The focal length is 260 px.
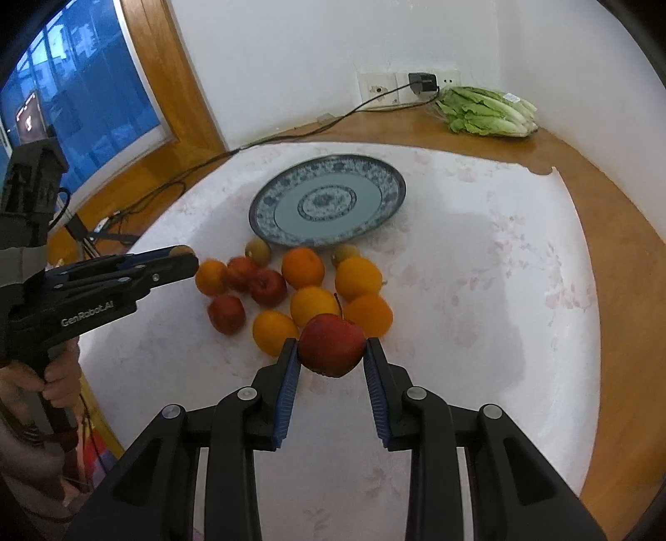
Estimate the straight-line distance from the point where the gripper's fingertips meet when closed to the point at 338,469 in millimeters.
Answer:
85

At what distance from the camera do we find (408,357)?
168 millimetres

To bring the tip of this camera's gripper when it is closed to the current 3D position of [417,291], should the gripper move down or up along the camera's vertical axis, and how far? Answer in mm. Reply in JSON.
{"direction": "up", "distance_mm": 27}

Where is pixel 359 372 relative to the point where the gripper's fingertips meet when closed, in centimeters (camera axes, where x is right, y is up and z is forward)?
(1.9, -2.7, 4.0)

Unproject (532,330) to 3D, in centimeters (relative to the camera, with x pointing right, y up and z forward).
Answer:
(15.7, -3.9, 15.1)

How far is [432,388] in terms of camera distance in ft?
0.50

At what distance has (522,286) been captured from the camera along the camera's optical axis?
0.570 feet

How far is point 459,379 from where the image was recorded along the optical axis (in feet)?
0.49

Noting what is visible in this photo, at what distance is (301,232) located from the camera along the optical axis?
0.851 feet

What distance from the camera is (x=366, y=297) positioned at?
0.566ft

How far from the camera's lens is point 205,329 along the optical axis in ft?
0.71

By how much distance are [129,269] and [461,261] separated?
25.4cm

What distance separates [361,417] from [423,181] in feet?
0.88

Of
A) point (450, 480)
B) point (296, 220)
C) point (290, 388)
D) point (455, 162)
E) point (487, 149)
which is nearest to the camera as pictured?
point (450, 480)

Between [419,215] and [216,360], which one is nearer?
[216,360]

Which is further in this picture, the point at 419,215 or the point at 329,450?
the point at 419,215

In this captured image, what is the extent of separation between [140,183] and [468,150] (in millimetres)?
717

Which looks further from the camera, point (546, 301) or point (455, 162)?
point (455, 162)

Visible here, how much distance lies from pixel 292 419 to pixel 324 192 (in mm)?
245

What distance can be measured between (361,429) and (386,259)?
0.14 meters

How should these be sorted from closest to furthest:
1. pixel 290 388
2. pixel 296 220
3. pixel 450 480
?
pixel 450 480
pixel 290 388
pixel 296 220

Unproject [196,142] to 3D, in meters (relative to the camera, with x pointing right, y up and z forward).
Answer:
(-0.303, 0.311, 0.460)

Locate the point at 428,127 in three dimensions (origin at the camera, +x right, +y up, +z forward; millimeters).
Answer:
(185, 286, 395)

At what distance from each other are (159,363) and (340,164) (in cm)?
32.0

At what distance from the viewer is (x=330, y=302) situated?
7.08 inches

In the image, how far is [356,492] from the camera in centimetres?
12.1

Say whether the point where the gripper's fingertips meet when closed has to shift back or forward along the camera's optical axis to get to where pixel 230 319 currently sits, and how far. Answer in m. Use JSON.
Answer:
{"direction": "forward", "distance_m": 0.062}
